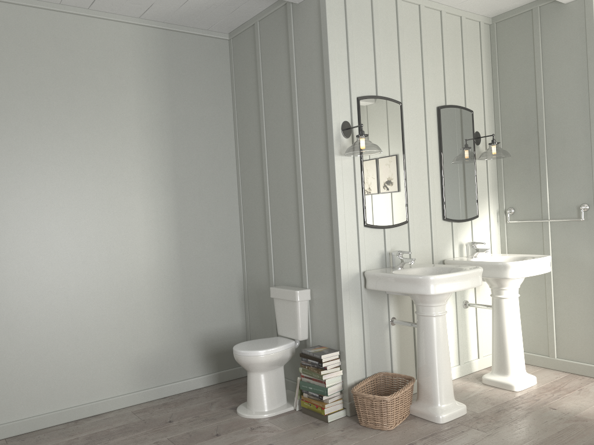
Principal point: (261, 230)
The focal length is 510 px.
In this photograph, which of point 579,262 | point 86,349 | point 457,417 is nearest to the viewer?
point 457,417

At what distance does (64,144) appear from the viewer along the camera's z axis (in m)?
3.42

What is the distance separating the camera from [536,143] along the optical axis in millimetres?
3902

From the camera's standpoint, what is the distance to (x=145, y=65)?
3748 mm

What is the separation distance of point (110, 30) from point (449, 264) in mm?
2925

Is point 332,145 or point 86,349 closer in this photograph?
point 332,145

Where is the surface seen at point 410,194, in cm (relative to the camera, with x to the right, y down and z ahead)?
(104, -25, 356)

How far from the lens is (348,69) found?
10.7 ft

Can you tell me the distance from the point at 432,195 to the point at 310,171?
0.96 meters

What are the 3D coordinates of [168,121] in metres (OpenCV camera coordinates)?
(-0.69, -0.82, 3.84)

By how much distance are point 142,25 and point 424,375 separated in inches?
121

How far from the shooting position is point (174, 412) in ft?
11.4

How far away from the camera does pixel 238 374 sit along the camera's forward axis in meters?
4.13

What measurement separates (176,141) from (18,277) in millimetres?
1464

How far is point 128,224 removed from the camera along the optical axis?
3.66 m

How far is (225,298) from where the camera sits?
13.4ft

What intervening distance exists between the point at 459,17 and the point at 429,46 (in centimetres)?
47

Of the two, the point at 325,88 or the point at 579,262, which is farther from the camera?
the point at 579,262

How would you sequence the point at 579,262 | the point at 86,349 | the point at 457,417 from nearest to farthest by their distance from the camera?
the point at 457,417 < the point at 86,349 < the point at 579,262

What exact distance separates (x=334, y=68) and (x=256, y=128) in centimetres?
90

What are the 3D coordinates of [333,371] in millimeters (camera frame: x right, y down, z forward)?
(450, 876, 3179)

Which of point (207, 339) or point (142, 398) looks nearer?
point (142, 398)

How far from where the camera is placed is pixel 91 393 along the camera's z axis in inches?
138
